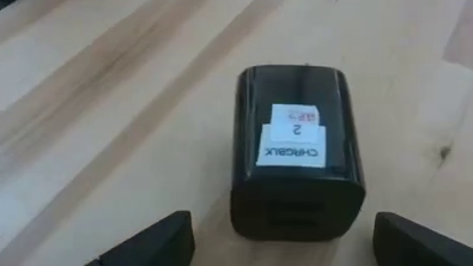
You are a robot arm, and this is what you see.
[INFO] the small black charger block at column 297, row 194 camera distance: 9.1 cm
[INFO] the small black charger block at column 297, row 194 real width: 3.0 cm
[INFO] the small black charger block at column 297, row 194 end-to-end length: 4.7 cm
